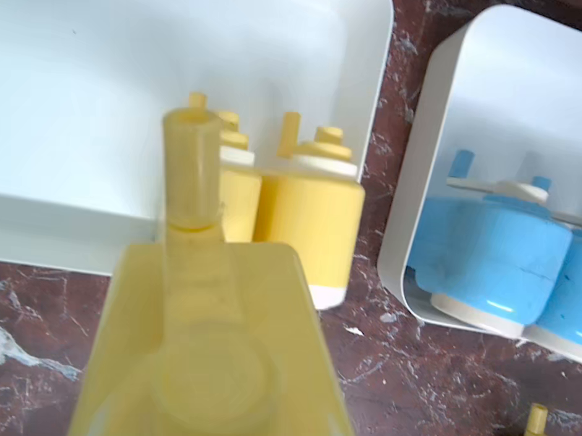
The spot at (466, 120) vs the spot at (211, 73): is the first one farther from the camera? Yes
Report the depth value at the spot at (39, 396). 24.8 cm
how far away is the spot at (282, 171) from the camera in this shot 21.4 cm
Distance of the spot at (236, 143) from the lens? 19.8 cm
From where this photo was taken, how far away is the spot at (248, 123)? 27.5 cm
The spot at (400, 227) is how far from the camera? 29.5 cm
